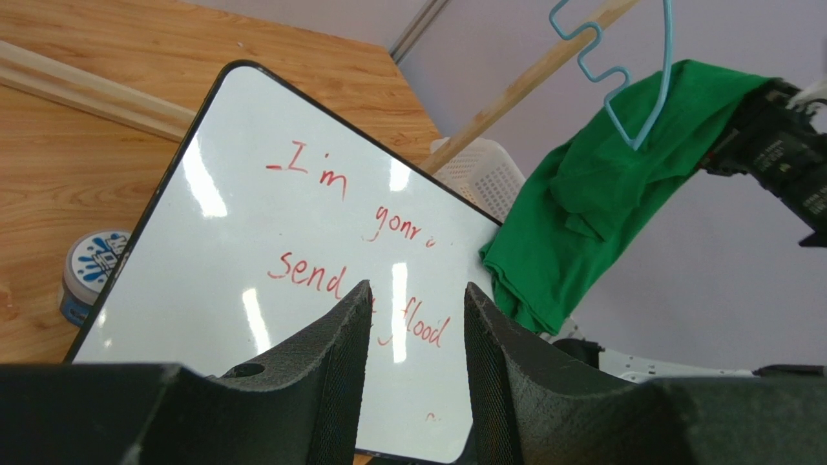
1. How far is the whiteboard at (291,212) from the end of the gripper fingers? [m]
roughly 0.258 metres
